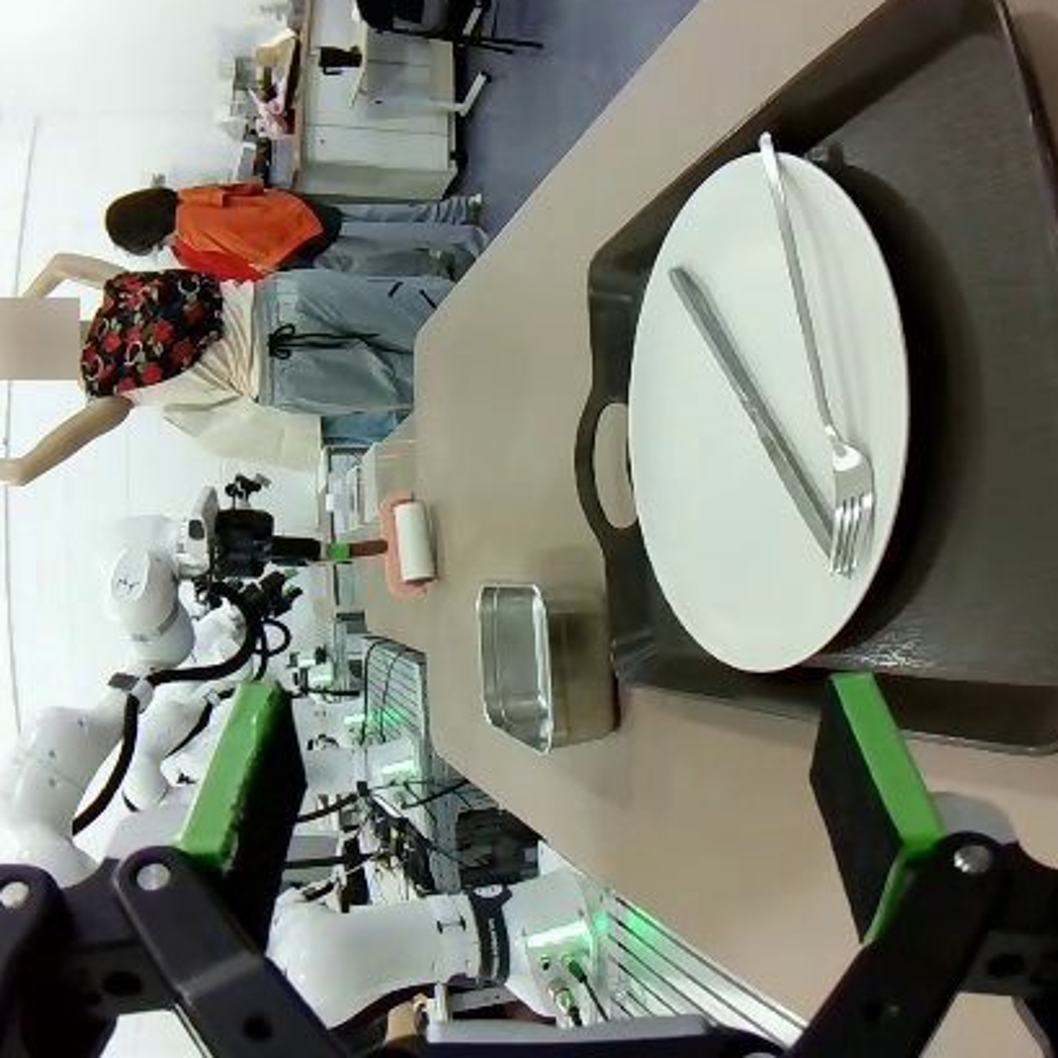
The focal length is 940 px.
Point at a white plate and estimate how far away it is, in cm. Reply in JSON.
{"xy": [738, 565], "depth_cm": 48.3}
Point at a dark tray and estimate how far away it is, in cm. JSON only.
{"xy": [979, 624], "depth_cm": 34.0}
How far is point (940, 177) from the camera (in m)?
0.355
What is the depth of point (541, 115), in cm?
324.7
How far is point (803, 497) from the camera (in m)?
0.430
